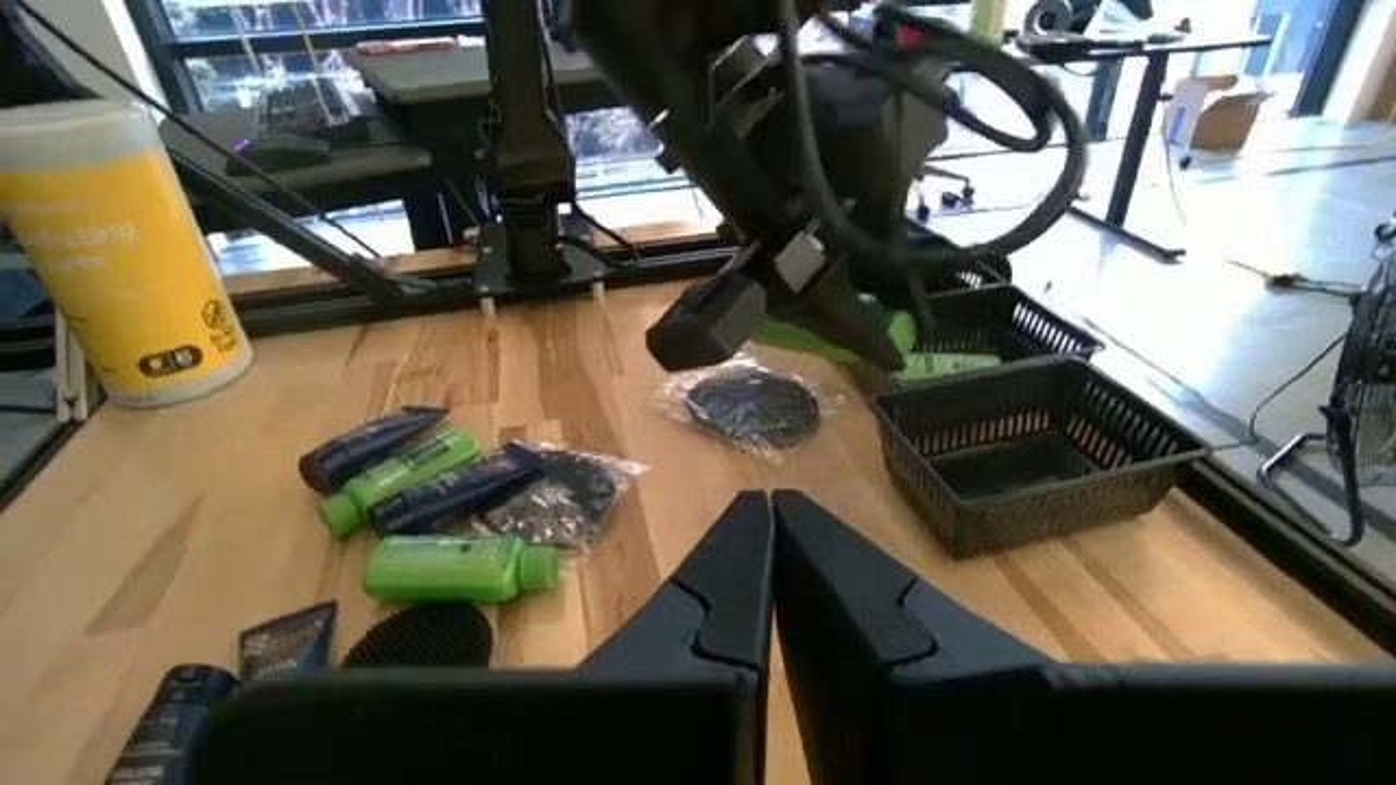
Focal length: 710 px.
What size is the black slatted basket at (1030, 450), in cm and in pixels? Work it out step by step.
True size ≈ 15.8 cm
Edges: (894, 482), (1166, 417)
Apparent size = √((1166 - 894)² + (482 - 417)²) = 280 px
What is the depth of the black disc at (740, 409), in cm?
51.2
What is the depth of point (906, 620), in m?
0.066
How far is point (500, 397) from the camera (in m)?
0.551
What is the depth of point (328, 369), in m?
0.598
